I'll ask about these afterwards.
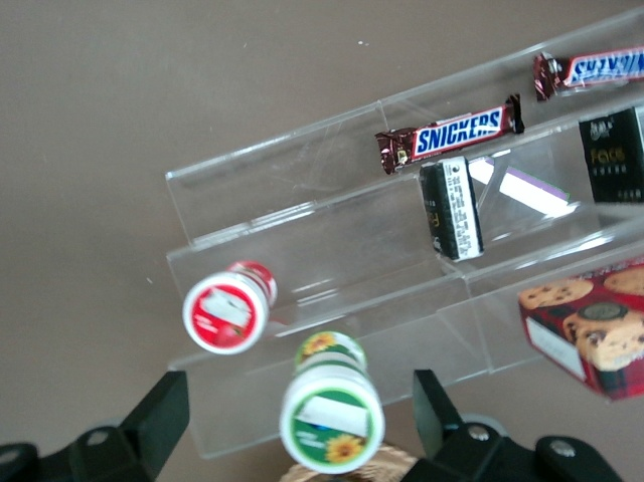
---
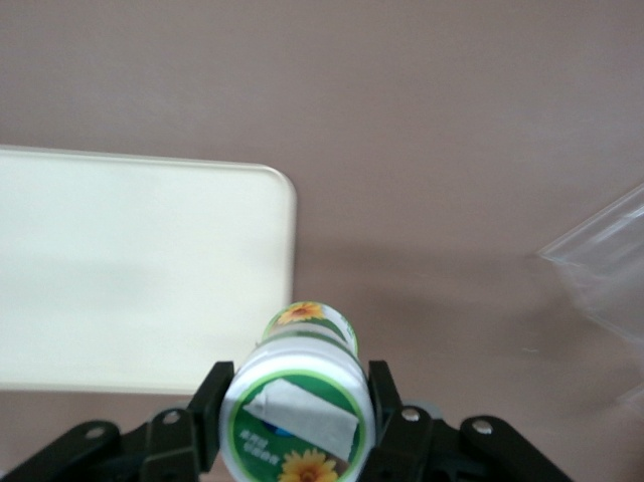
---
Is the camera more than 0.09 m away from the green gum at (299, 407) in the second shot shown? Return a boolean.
True
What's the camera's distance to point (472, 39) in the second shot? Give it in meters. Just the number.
0.409
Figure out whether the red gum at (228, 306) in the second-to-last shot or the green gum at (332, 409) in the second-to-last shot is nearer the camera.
green gum
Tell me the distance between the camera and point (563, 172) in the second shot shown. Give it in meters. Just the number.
0.441
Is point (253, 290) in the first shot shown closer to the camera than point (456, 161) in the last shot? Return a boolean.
True
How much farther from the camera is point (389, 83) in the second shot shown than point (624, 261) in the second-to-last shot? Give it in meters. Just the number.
0.140
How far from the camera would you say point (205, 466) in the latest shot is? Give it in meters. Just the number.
0.113
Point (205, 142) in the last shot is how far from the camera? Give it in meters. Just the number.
0.413
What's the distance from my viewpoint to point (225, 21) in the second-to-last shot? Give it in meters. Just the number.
0.408
